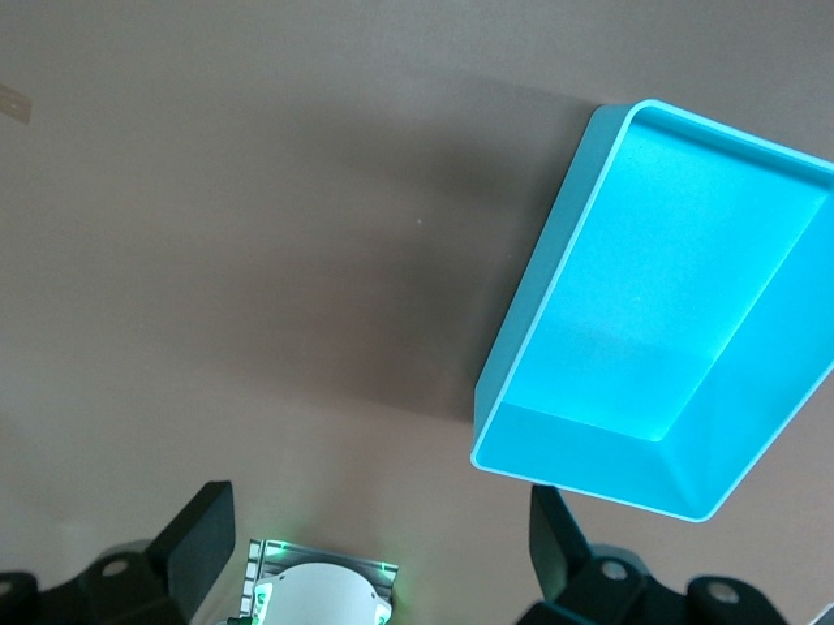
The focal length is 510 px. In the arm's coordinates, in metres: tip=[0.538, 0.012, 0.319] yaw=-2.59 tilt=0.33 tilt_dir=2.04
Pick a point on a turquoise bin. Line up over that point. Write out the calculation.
Turquoise bin: pixel (665, 339)
Spot straight below the gripper: (414, 228)
Gap right in the picture ≈ 0.247 m
Gap up in the picture ≈ -0.111 m
Picture right, in the arm's axes = (cos(yaw), sin(yaw)) = (cos(-2.59), sin(-2.59)) = (-0.852, -0.524)
Picture up, in the arm's axes = (-sin(yaw), cos(yaw)) = (0.524, -0.852)
Move = gap right · picture right + gap up · picture up = 0.247 · (-0.852, -0.524) + (-0.111) · (0.524, -0.852) = (-0.269, -0.035) m
New position = tip + move = (0.538, 0.012) + (-0.269, -0.035) = (0.269, -0.023) m
Length of the move = √((-0.269)² + (-0.035)²) = 0.271 m
Already lined up (within 0.02 m)? 0.271 ≥ 0.02, so no
